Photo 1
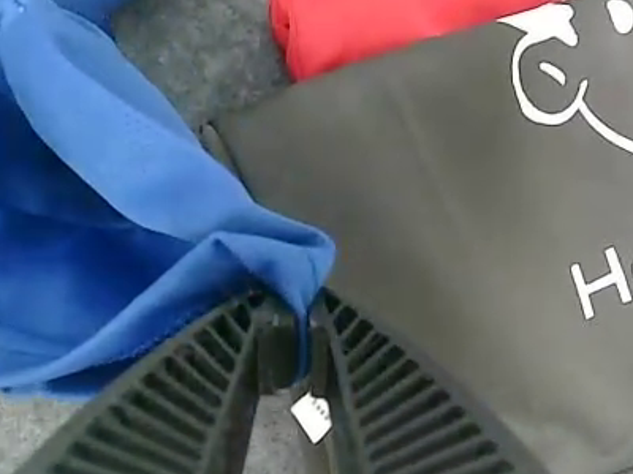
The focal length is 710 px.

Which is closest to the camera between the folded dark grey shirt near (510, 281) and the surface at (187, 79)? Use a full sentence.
When the folded dark grey shirt near (510, 281) and the surface at (187, 79) are compared by distance to the camera, the closer is the folded dark grey shirt near (510, 281).
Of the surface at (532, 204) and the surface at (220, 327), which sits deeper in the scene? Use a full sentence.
Between the surface at (532, 204) and the surface at (220, 327), the one lying at greater depth is the surface at (532, 204).
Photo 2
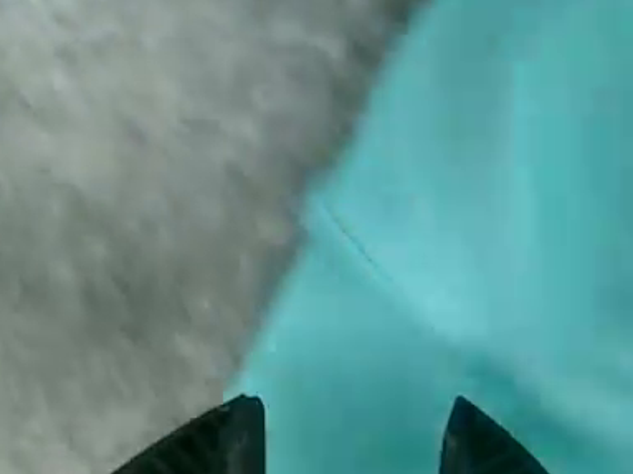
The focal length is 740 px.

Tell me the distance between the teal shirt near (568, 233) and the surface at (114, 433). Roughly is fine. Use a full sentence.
A straight line from the teal shirt near (568, 233) to the surface at (114, 433) would be 9 cm long.
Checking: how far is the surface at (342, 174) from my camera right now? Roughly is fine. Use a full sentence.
From the lens, the surface at (342, 174) is about 13 cm away.
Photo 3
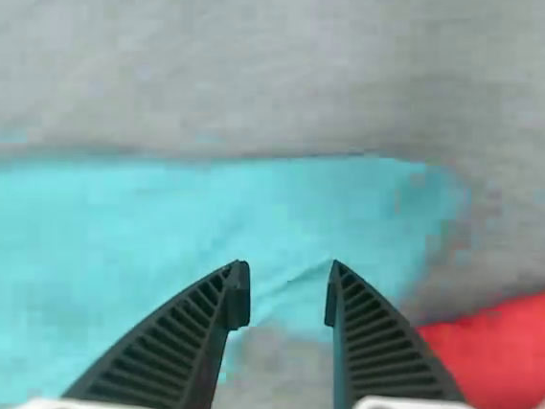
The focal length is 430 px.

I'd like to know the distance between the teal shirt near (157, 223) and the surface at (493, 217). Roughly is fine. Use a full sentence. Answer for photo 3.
The straight-line distance between the teal shirt near (157, 223) and the surface at (493, 217) is 18 cm.
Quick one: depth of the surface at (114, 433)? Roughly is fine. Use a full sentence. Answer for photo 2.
Seen from the camera, the surface at (114, 433) lies at a depth of 14 cm.
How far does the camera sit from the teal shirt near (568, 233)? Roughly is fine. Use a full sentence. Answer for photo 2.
The teal shirt near (568, 233) lies at roughly 13 cm from the camera.
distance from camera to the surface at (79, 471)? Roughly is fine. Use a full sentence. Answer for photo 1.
The camera is separated from the surface at (79, 471) by 8 cm.
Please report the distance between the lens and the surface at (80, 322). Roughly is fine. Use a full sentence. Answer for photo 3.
Measured from the camera, the surface at (80, 322) is 22 cm away.
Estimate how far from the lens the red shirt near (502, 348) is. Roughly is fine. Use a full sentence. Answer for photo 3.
The camera is separated from the red shirt near (502, 348) by 20 cm.
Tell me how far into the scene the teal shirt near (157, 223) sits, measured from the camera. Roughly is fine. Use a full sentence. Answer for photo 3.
The depth of the teal shirt near (157, 223) is 22 cm.
